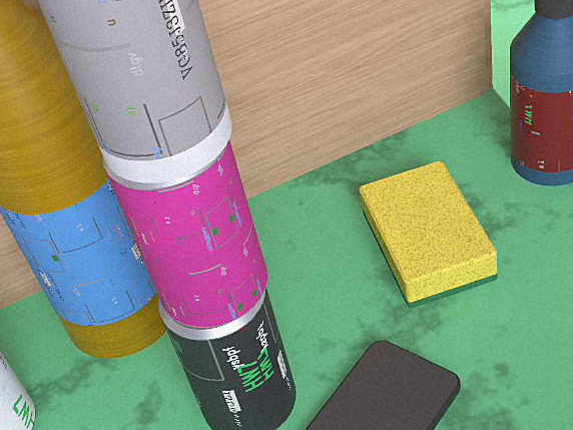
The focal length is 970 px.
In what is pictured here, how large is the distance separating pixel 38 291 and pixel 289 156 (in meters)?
0.23

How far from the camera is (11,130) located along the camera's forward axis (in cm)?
56.4

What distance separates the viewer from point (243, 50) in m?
0.72

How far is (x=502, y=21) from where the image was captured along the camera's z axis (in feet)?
3.03

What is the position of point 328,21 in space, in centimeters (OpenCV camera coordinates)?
(3.1, -14.6, 73.5)

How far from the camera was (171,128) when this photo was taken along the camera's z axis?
0.46 m

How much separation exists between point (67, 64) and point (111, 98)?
25mm

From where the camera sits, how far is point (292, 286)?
741 mm

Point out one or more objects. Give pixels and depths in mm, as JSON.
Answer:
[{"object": "can", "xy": [237, 372], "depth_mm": 595}, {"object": "bottle", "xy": [44, 166], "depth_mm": 587}]

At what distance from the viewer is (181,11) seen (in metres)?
0.43

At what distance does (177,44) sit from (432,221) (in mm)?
336

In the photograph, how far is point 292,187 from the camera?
0.81 m

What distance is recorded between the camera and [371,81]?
2.595 ft

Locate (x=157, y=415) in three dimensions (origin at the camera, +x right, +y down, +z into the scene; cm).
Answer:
(-9.0, 14.0, 68.0)

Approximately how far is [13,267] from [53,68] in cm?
24.1

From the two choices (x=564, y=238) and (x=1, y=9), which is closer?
(x=1, y=9)

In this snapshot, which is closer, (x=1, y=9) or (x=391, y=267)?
(x=1, y=9)
